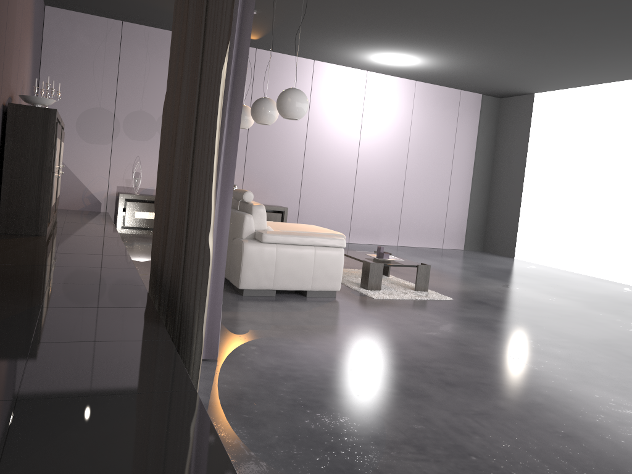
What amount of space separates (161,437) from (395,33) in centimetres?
644

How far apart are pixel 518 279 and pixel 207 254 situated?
5813mm

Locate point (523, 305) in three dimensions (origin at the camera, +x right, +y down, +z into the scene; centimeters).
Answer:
(206, 94, 542)

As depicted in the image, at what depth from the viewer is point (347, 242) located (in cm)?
955

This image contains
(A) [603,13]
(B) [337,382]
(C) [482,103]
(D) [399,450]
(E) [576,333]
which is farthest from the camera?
(C) [482,103]

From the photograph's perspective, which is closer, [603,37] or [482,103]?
[603,37]

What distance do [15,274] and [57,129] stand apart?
6.66 ft

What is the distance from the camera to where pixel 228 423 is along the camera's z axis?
217 cm

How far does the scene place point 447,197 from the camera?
10307 millimetres

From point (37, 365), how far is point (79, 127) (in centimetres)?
664

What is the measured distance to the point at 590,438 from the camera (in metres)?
2.39

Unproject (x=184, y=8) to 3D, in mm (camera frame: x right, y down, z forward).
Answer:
(-838, -1284, 3492)

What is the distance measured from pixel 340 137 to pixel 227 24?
7070 mm

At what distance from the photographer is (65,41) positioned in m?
7.56

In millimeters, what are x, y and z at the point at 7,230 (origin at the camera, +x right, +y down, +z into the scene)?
(-2558, 170, 4527)

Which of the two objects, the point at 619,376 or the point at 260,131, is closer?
the point at 619,376

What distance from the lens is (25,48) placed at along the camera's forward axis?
18.6 feet

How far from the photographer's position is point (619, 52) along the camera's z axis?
6.80m

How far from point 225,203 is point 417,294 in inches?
121

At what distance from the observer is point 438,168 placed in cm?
1017

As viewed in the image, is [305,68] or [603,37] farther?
[305,68]

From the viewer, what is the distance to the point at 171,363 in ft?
6.31

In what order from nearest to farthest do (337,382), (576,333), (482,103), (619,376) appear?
(337,382) < (619,376) < (576,333) < (482,103)
